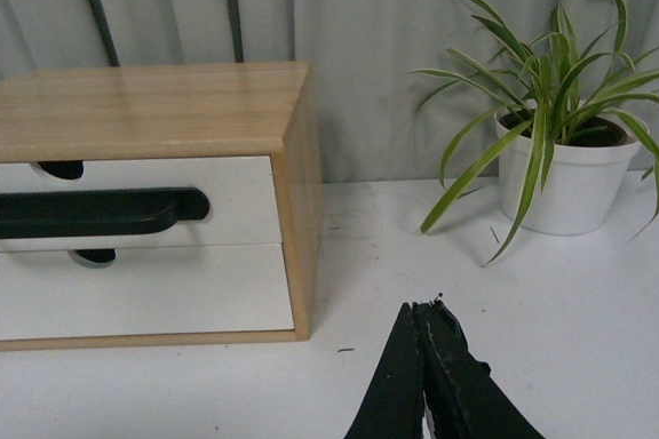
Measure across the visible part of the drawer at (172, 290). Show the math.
Physical span ~ 24.7 cm
Endpoints: (8, 296), (286, 286)
Apparent span = sqrt((286 - 8)**2 + (296 - 286)**2) = 278 px
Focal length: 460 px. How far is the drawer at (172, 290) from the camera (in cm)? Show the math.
Depth = focal length * physical span / apparent span = 460 * 24.7 / 278 = 40.9 cm
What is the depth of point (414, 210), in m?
0.643
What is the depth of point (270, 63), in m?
0.555
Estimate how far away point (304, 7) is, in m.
0.559
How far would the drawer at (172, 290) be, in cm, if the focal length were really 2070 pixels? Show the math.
Depth = focal length * physical span / apparent span = 2070 * 24.7 / 278 = 183.9 cm
